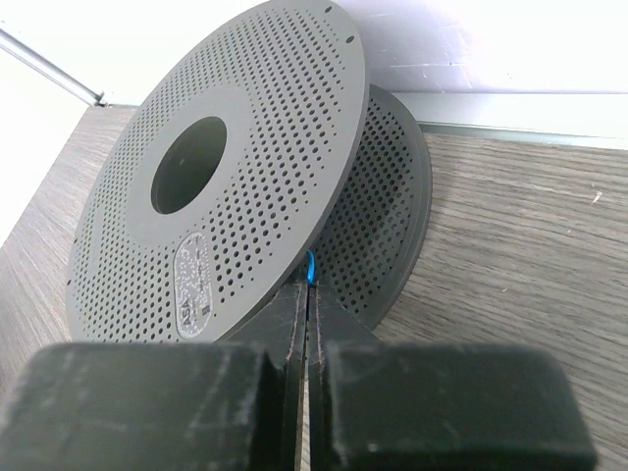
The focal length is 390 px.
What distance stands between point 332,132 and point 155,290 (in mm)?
97

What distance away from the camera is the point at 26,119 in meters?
0.591

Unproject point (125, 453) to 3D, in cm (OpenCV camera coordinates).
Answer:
(-1.4, 1.7, 2.9)

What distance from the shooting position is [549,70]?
0.168 m

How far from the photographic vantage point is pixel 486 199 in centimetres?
15.9

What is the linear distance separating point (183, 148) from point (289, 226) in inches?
4.37

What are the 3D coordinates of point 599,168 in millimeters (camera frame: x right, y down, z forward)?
(103, -24, 138)

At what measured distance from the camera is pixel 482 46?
0.581 ft

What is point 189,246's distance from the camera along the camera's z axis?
0.517 feet

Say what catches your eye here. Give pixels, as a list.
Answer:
- blue cable [311, 265]

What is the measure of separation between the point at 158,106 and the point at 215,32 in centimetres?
5.8

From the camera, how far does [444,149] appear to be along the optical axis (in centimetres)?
18.0

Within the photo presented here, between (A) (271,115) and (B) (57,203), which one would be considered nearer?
(A) (271,115)

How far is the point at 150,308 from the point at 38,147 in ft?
2.015

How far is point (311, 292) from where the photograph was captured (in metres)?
0.119

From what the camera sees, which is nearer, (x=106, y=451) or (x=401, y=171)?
(x=106, y=451)

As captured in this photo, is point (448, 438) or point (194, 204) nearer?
point (448, 438)

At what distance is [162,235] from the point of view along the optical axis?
17.5 cm
